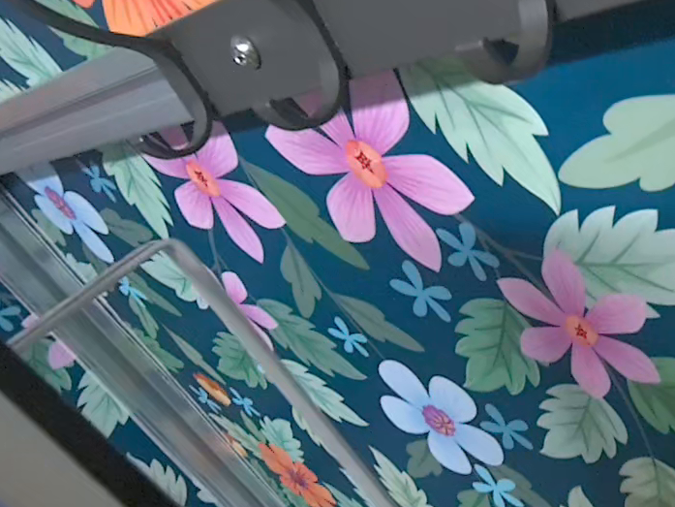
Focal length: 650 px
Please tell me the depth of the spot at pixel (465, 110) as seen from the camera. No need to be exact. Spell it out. twenty-three centimetres
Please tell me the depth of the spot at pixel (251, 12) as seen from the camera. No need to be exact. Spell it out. twenty-two centimetres
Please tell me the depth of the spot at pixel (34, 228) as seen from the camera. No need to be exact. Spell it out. sixty-three centimetres
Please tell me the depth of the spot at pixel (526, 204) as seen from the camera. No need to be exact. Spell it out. twenty-four centimetres
